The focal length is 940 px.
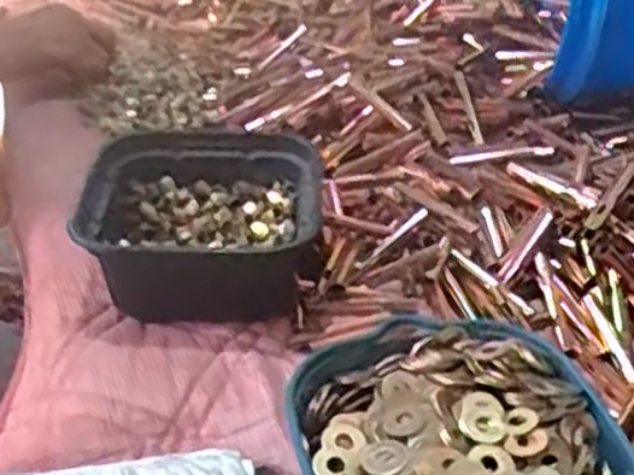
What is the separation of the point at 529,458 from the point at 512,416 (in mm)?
28

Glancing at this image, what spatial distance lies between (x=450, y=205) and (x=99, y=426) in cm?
34.0

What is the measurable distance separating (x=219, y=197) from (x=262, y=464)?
9.35 inches

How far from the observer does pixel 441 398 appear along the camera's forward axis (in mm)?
538

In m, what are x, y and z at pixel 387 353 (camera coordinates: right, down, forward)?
(0.045, 0.073, 0.586)

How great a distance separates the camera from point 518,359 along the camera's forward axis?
0.585 m

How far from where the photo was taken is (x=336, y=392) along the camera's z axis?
0.567 m

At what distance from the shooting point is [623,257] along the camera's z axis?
745 millimetres

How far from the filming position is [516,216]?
771 millimetres

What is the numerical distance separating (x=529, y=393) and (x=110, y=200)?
14.02 inches

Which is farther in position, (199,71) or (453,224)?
(199,71)

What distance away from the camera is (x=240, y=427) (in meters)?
0.619

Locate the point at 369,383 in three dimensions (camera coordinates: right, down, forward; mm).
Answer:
(32, 90, 571)

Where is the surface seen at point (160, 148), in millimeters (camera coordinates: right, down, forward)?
(-124, -71, 774)

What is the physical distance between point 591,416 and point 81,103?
64.0cm

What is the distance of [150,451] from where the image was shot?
1.987ft

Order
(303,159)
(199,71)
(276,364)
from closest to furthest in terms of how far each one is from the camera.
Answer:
(276,364) → (303,159) → (199,71)

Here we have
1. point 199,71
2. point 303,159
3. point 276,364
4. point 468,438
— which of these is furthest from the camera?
point 199,71

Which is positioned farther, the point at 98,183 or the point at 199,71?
the point at 199,71

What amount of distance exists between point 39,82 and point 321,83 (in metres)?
0.292

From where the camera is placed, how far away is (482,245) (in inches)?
29.73

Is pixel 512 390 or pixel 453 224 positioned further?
pixel 453 224

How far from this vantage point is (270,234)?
2.364 ft
